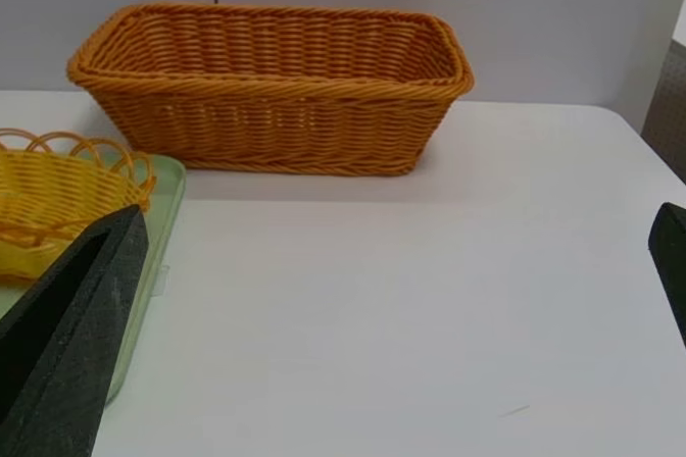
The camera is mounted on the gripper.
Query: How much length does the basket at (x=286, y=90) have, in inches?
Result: Around 10.3 in, longest side.
